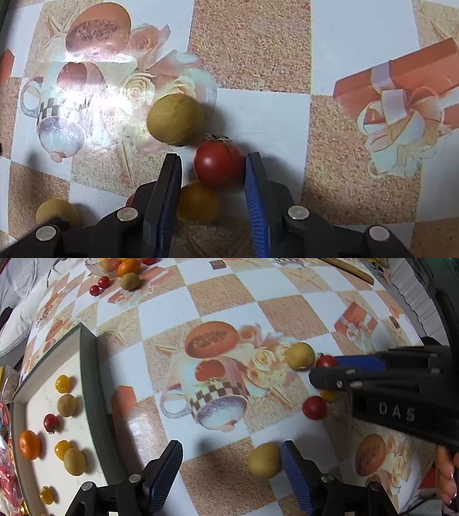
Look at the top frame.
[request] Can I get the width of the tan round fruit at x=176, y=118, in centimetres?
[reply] roughly 2.6 centimetres
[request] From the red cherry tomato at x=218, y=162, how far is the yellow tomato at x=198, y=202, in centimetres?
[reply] roughly 2.0 centimetres
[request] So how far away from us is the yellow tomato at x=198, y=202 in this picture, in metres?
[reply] roughly 0.111 metres
